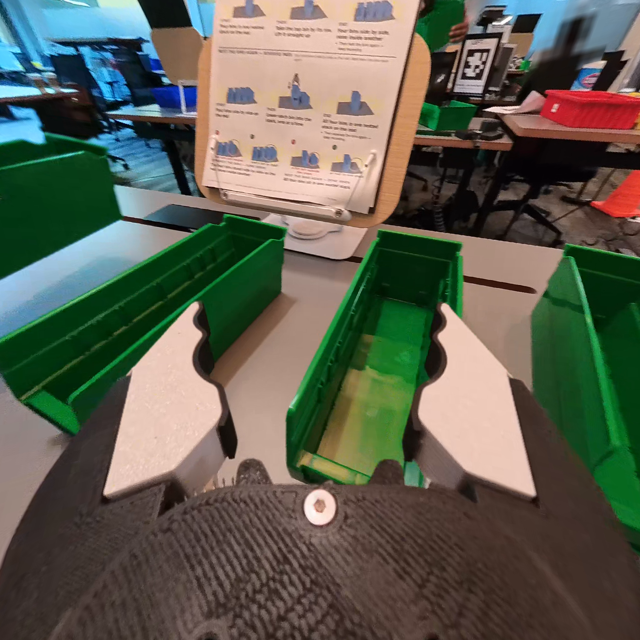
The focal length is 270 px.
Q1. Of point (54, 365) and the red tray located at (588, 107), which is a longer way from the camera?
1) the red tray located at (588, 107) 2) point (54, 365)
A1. 1)

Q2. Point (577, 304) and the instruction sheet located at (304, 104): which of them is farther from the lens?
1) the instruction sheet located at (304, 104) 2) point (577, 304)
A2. 1)

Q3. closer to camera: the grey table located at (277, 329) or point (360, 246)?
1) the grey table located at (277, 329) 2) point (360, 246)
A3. 1)

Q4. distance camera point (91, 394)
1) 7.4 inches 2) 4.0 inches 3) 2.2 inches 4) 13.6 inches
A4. 1)

